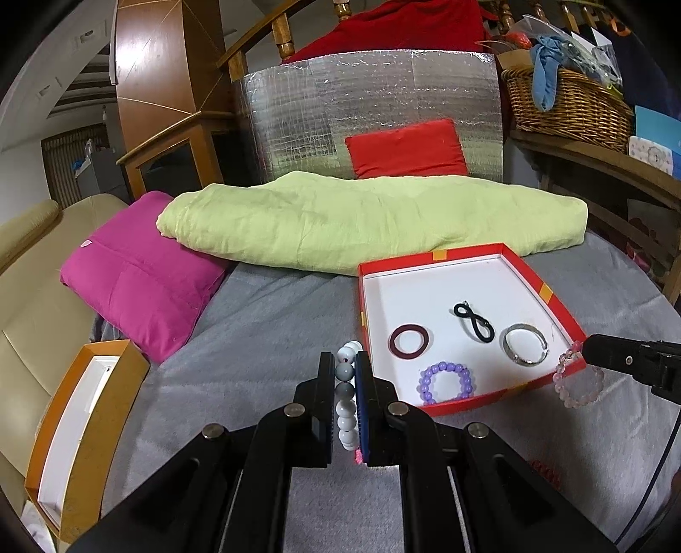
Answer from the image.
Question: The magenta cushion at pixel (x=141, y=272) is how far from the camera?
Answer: 36.9 centimeters

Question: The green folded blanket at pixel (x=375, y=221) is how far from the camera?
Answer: 42.5 centimeters

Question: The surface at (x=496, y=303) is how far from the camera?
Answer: 31.5 centimeters

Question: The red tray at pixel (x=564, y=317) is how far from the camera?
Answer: 24.1 centimeters

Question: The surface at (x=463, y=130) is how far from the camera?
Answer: 76.2 centimeters

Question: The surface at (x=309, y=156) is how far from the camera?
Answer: 89.4 centimeters

